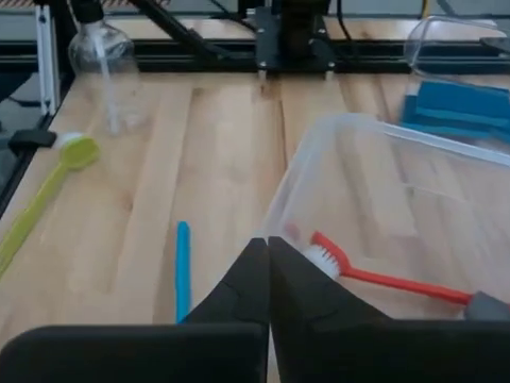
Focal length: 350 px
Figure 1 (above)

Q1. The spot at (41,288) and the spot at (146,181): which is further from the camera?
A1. That would be the spot at (146,181).

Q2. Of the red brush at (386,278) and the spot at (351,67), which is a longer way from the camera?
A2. The spot at (351,67) is the more distant one.

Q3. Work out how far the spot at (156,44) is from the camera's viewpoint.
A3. About 57.5cm from the camera.

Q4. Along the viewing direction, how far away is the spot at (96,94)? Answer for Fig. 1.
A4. 42.7cm.

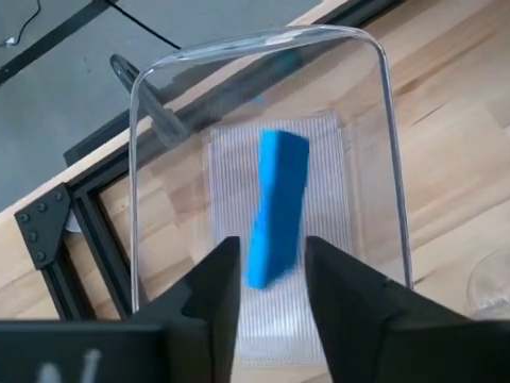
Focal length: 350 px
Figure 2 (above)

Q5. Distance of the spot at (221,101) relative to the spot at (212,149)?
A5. The distance is about 4.3cm.

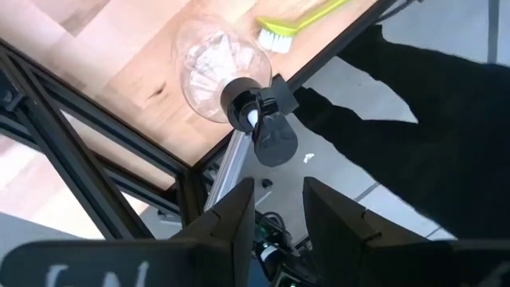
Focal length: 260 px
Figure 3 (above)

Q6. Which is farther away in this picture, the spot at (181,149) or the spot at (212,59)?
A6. The spot at (181,149) is more distant.

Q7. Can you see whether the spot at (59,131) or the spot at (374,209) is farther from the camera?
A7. The spot at (374,209) is the more distant one.

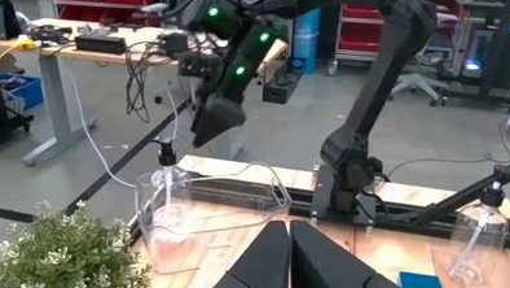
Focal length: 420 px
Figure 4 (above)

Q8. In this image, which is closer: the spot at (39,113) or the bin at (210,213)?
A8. That's the bin at (210,213).

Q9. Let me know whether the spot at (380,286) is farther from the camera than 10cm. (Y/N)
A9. N.

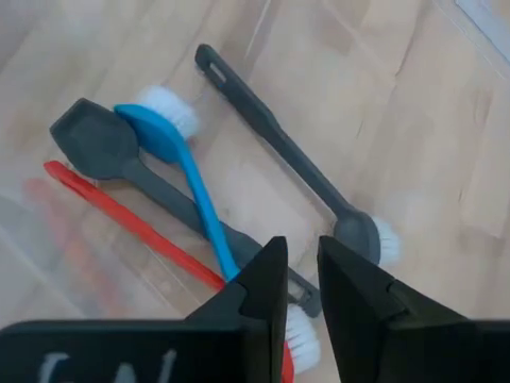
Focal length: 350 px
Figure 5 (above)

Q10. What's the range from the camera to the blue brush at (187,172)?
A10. I'd estimate 20.8cm.

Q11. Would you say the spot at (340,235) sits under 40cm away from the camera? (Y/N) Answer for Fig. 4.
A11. N.

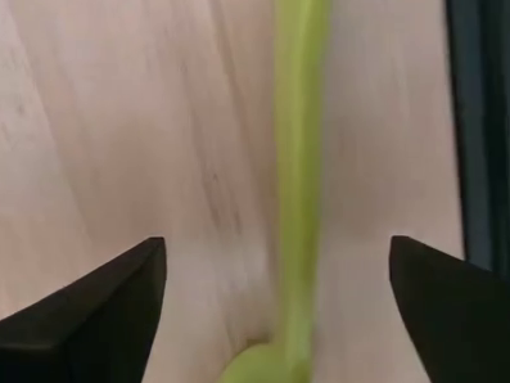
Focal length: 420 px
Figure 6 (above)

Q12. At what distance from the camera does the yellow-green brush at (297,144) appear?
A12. 10.4cm, roughly.

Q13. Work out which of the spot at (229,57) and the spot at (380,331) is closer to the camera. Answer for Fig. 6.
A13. It looks like the spot at (229,57) is nearer.

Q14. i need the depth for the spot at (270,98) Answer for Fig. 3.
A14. I'd estimate 15.0cm.

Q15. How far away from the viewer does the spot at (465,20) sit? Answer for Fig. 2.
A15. Approximately 28.4cm.

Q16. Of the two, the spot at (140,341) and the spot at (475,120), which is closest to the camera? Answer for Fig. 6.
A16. The spot at (140,341) is in front.

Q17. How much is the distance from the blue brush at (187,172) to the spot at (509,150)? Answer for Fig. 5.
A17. Best guess: 28.3cm.

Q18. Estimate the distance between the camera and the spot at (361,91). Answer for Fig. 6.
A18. Roughly 11.1cm from the viewpoint.

